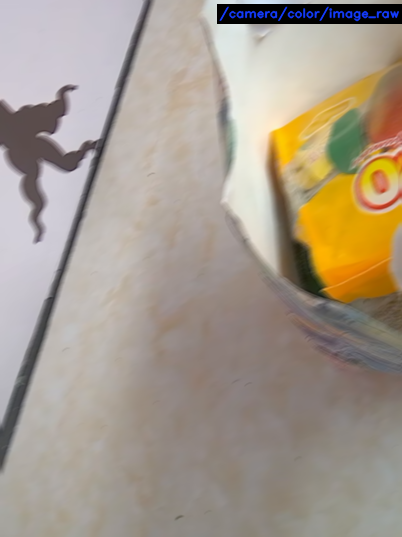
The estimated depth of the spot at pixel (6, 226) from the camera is 23.6 inches.
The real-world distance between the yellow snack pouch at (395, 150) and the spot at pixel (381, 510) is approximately 10.7 inches.
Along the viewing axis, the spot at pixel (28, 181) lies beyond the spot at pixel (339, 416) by 10.5 inches.
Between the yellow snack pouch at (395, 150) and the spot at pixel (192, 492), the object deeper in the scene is the spot at pixel (192, 492).
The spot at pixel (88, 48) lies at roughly 28.5 inches from the camera.
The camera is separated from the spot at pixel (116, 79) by 30.0 inches.
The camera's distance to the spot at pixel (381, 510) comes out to 12.7 inches.
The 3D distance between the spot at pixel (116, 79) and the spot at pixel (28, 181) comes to 9.9 inches.
